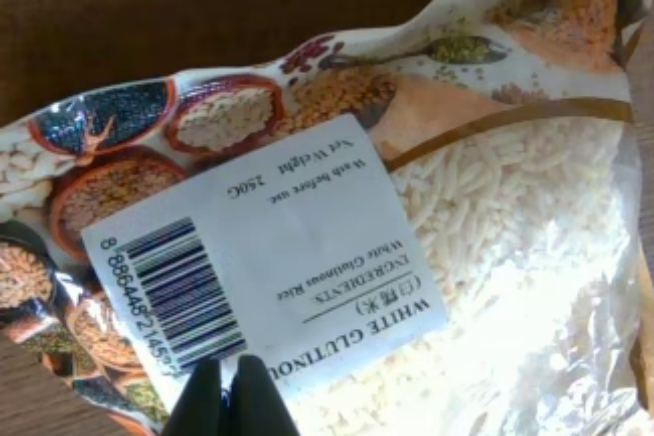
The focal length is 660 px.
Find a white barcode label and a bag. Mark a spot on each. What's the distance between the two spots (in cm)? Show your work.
White barcode label: pixel (262, 262), depth ~ 10.6 cm
Bag: pixel (467, 422), depth ~ 12.3 cm
Offset in the image plane ~ 5.2 cm
Depth offset = 12.3 - 10.6 = 1.7 cm
Distance = sqrt(offset in the image plane**2 + depth offset**2) = sqrt(5.2**2 + 1.7**2) = 5.5 cm
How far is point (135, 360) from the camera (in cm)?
10.6
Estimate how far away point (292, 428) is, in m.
0.074
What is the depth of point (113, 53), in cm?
11.9
